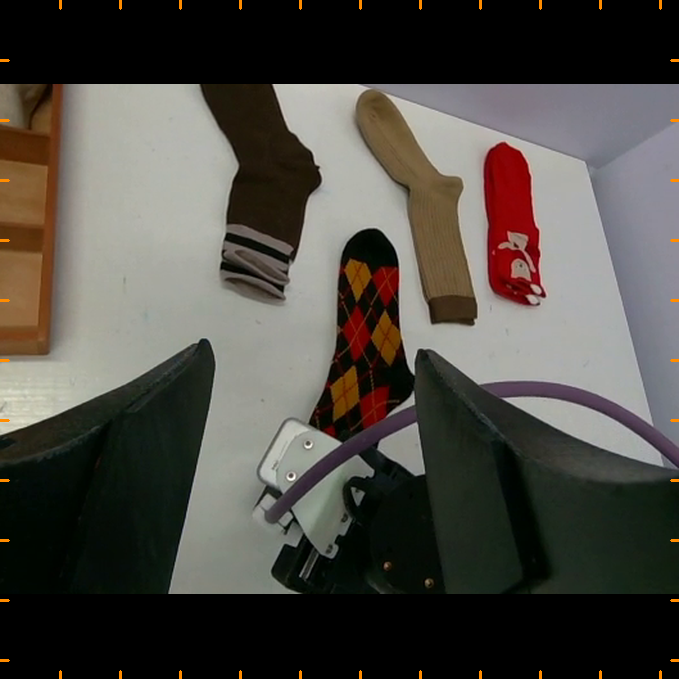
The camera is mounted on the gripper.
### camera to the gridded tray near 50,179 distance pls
about 15.8 inches

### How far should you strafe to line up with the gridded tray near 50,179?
left: 8.9 inches

